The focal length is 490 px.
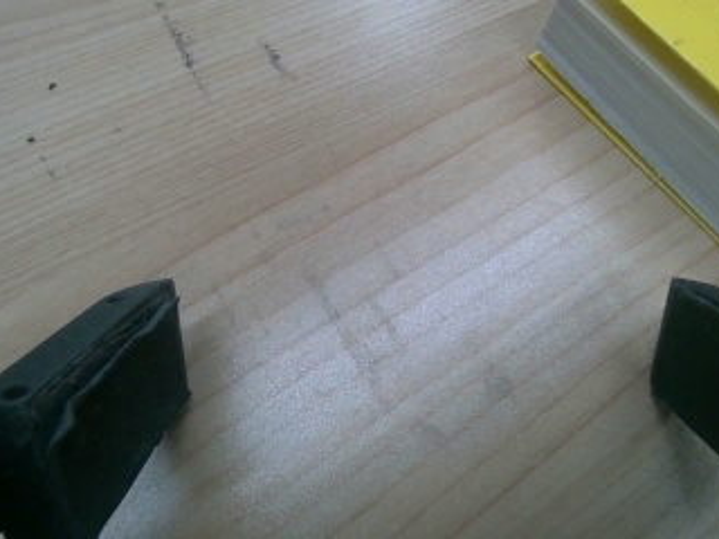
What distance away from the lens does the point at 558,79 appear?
127 millimetres

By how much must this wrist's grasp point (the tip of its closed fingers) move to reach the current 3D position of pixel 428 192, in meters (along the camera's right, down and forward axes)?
(0.005, -0.026, 0.002)

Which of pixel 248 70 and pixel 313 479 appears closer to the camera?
pixel 313 479

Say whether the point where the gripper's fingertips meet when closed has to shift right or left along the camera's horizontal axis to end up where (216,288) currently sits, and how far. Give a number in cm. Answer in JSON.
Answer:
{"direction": "left", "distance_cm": 4.2}

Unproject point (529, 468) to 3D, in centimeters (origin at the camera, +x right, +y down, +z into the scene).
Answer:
(3.2, 3.8, 9.1)

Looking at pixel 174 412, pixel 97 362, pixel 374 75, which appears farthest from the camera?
pixel 374 75

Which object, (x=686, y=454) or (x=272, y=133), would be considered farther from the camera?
(x=272, y=133)

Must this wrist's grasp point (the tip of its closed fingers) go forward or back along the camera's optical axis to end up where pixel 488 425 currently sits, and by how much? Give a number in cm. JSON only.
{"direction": "back", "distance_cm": 1.9}

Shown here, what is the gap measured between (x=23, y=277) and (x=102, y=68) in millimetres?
62

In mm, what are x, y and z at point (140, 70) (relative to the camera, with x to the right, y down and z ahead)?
(-60, -55, 134)

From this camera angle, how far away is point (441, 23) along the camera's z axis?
0.453 feet

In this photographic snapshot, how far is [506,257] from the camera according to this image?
109 mm

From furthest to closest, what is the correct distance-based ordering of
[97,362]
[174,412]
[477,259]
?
[477,259]
[174,412]
[97,362]

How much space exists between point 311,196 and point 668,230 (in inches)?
3.26

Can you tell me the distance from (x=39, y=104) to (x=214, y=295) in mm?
76

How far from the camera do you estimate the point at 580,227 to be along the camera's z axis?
0.364 feet

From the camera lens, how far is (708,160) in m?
0.10

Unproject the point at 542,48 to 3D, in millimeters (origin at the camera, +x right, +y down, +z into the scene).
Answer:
(47, -57, 125)

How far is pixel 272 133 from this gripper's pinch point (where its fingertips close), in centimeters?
5.4

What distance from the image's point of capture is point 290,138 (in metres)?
0.12

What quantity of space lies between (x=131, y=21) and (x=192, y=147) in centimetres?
5.1

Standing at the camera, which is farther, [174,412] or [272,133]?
[272,133]

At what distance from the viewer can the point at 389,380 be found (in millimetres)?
98

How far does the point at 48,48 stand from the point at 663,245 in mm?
169

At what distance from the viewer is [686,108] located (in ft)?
0.33

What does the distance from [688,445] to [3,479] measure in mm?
110

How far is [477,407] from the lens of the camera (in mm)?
96
